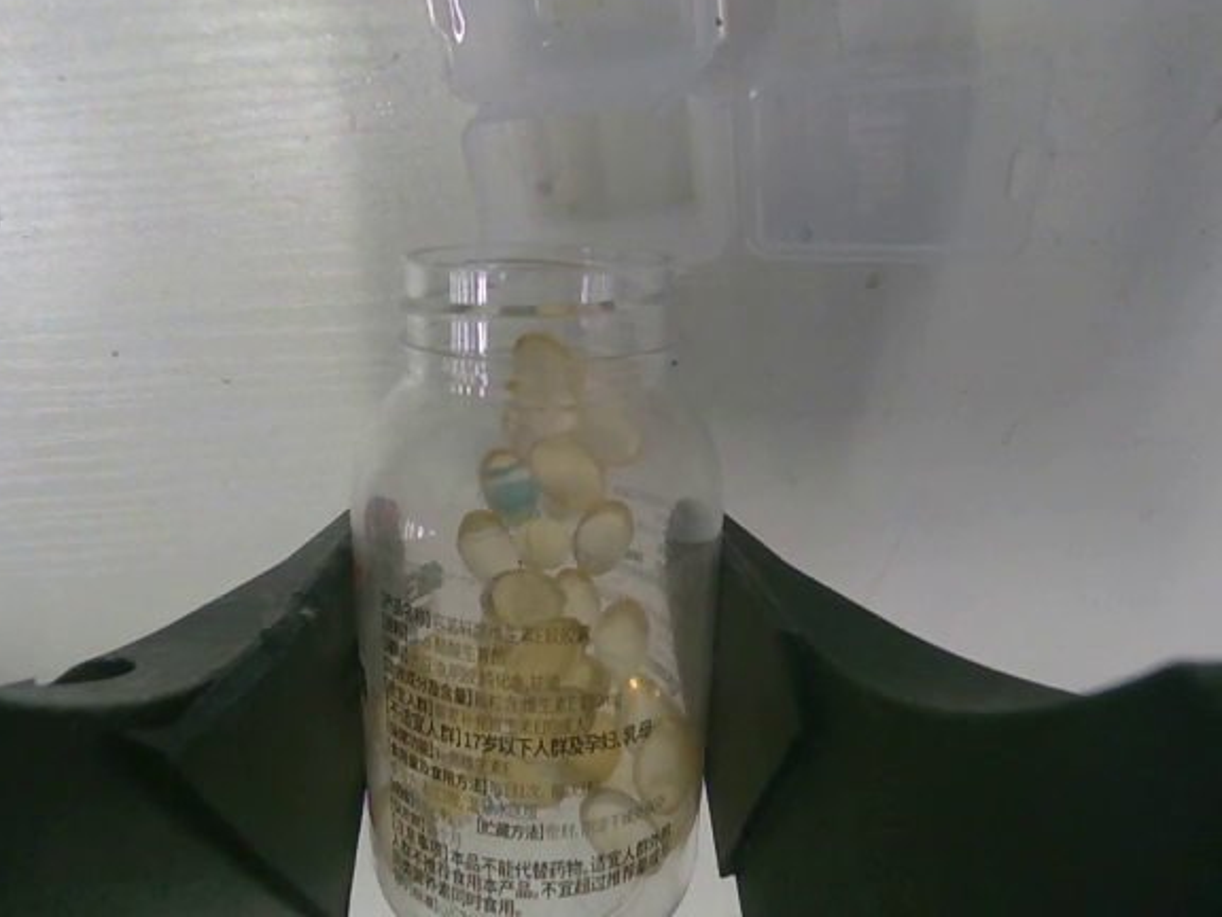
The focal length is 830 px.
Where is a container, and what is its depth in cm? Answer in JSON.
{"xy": [535, 514], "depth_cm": 9.9}
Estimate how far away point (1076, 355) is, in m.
0.156
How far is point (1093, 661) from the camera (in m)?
0.196
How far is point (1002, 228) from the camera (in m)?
0.145
